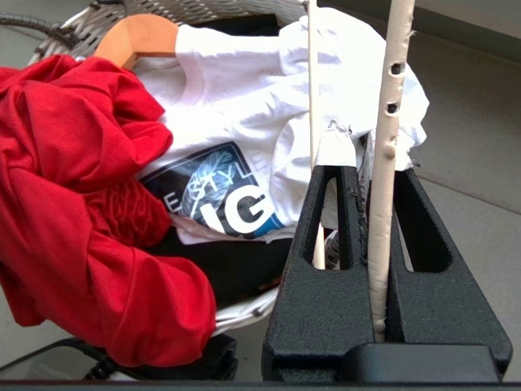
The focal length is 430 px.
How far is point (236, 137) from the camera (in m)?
0.377
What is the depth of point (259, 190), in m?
0.387
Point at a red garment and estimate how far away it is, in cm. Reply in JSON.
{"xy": [48, 130], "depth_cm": 33.0}
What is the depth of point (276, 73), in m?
0.385
